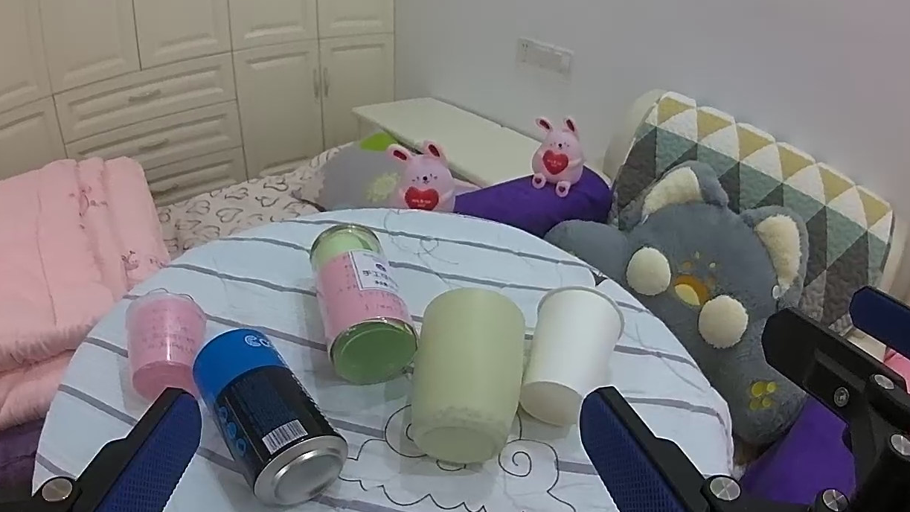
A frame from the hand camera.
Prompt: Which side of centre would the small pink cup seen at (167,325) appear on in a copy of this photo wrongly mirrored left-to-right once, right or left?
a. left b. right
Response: b

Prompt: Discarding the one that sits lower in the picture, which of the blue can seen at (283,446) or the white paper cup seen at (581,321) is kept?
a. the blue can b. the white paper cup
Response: b

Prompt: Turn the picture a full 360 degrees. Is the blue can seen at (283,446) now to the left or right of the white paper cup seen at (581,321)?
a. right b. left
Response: b

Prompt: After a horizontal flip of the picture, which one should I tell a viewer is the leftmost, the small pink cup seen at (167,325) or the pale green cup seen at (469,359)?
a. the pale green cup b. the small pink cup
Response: a

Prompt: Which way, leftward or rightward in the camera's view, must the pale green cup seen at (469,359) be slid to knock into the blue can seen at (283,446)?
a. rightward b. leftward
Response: b

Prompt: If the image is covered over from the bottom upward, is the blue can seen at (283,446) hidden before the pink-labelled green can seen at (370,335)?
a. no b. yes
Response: b

